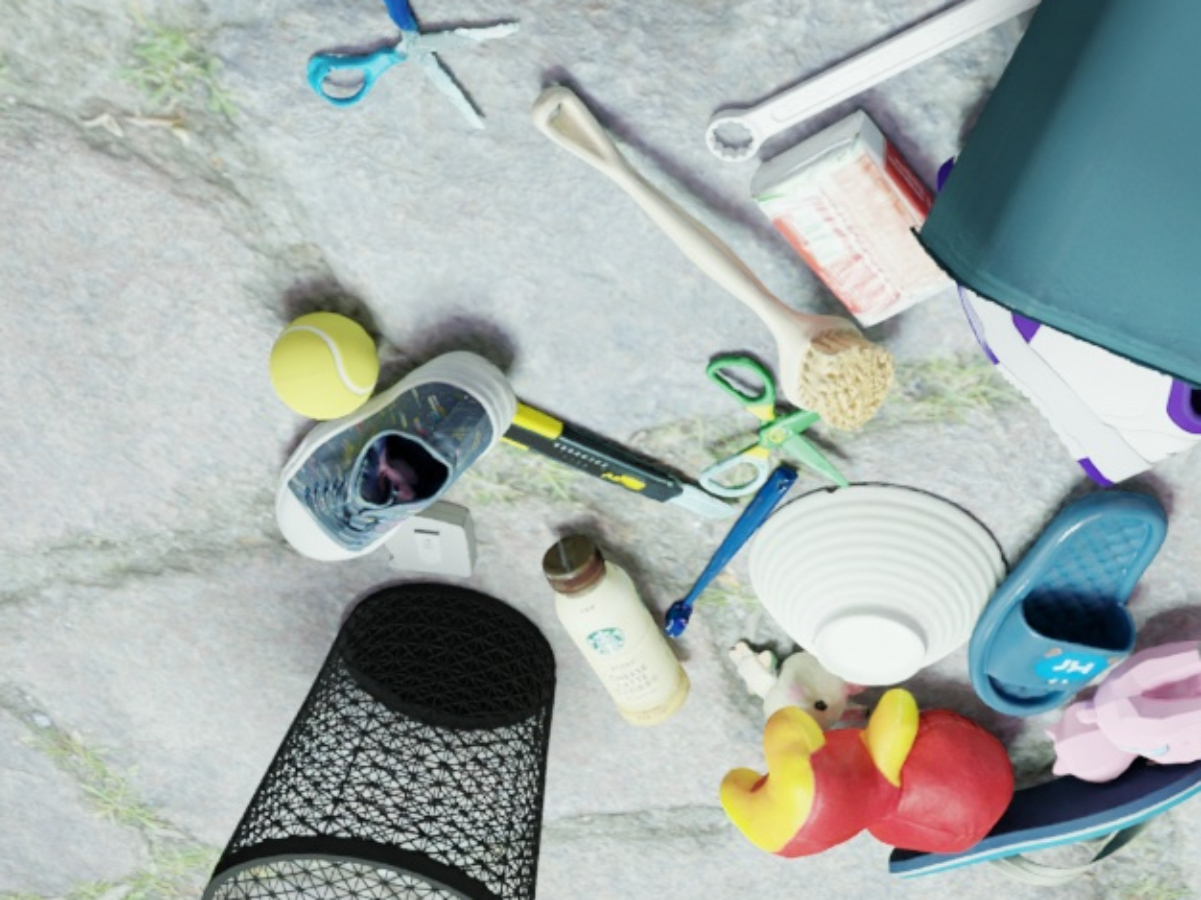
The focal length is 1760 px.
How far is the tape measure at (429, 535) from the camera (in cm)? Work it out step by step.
Opposite edges: (385, 544), (474, 544)
Real size across the view ~ 6.2 cm
Apparent size = 474 - 385 = 89 px
Distance = focal length * real size / apparent size = 1760 * 6.2 / 89 = 122.6 cm
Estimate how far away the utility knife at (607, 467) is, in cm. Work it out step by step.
Opposite edges: (512, 420), (736, 514)
Real size across the view ~ 15.9 cm
Apparent size = sqrt((736 - 512)**2 + (514 - 420)**2) = 243 px
Distance = focal length * real size / apparent size = 1760 * 15.9 / 243 = 115.2 cm
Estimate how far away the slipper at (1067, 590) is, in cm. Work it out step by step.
Opposite edges: (1155, 499), (992, 709)
Real size across the view ~ 17.6 cm
Apparent size = sqrt((1155 - 992)**2 + (709 - 499)**2) = 266 px
Distance = focal length * real size / apparent size = 1760 * 17.6 / 266 = 116.5 cm
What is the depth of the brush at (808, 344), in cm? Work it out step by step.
Opposite edges: (531, 116), (881, 407)
Real size across the view ~ 25.8 cm
Apparent size = sqrt((881 - 531)**2 + (407 - 116)**2) = 455 px
Distance = focal length * real size / apparent size = 1760 * 25.8 / 455 = 99.8 cm
